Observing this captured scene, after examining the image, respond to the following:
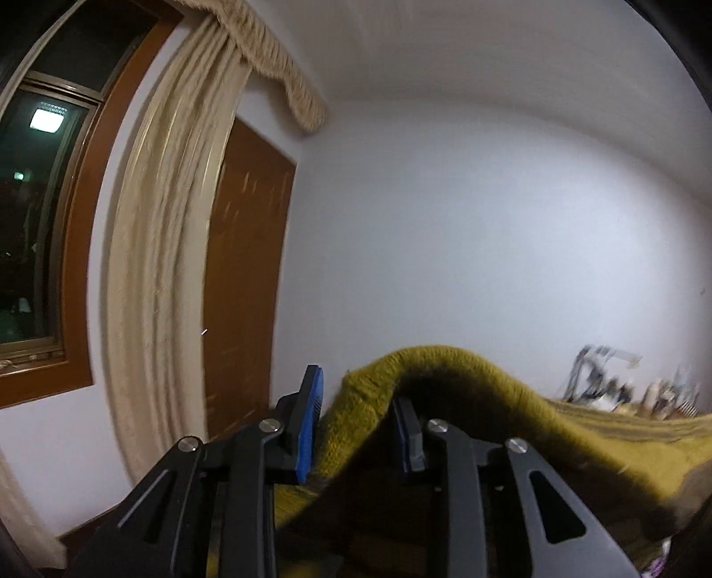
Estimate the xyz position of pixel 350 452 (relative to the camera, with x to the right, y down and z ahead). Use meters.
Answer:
(-0.001, 0.055, 0.086)

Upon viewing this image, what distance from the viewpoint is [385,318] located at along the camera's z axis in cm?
176.5

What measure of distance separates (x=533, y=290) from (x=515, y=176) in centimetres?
83.5

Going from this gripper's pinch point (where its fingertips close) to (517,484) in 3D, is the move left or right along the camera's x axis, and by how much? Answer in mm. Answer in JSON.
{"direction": "right", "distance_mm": 43}

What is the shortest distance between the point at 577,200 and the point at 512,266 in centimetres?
85.9

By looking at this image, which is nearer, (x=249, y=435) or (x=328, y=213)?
(x=249, y=435)

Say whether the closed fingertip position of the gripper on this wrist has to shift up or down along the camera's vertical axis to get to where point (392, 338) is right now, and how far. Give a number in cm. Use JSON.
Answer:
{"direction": "down", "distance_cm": 22.9}

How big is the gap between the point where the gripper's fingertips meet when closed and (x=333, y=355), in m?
1.742

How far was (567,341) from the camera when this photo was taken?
1.464m

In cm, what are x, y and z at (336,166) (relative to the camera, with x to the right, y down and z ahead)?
(-13.4, -98.7, 187.1)

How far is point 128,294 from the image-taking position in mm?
709

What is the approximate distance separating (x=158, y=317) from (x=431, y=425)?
106.2 centimetres

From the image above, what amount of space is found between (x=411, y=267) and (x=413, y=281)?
0.095 metres

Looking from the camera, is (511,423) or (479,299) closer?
(511,423)

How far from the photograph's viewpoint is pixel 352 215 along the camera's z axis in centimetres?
183.2

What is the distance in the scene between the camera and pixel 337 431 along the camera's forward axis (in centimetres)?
8.8

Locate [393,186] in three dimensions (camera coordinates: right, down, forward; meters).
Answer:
(0.274, -0.787, 1.778)

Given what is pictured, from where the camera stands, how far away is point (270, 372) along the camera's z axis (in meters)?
1.942

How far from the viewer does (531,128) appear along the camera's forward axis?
60.16 inches

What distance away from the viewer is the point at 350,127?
1862 mm

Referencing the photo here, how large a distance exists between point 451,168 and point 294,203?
1182mm

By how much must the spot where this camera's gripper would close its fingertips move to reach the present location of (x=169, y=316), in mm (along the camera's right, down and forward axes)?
(-710, 35, 741)

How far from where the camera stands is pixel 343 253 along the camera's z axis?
183.6 centimetres

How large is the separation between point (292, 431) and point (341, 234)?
1.835m
